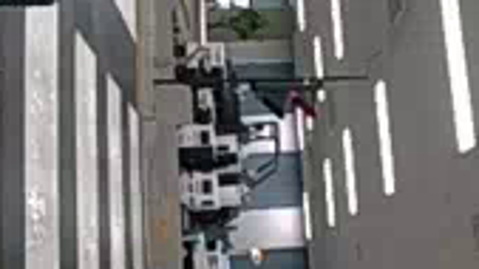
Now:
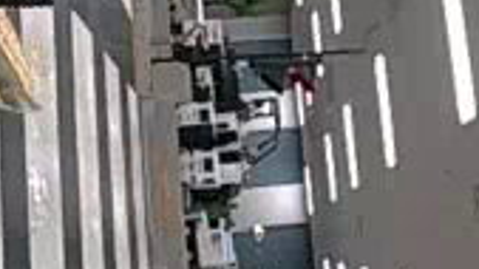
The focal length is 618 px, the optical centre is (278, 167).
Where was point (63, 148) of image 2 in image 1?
[63, 168]
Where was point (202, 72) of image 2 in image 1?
[204, 94]
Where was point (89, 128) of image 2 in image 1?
[89, 148]
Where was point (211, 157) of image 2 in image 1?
[210, 179]
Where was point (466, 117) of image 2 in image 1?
[465, 146]
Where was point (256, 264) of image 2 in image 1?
out of view
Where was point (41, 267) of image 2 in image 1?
out of view
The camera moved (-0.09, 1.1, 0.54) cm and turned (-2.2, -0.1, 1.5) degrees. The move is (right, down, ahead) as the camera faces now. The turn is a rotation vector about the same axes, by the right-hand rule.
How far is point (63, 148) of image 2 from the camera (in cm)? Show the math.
In image 1: (63, 168)
Lens distortion: small
Without the rotation = (63, 168) rotated by (2.2, 0.1, -1.5) degrees = (64, 150)
Shift in y = 150 - 148 = 2 px, too small to triangulate
Depth ~ 373.6 cm
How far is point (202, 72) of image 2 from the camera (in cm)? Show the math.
In image 1: (204, 94)
Lens distortion: small
Without the rotation = (204, 94) rotated by (2.2, 0.1, -1.5) degrees = (203, 72)
Shift in x = 203 - 202 = 1 px, too small to triangulate
Depth ~ 942.6 cm
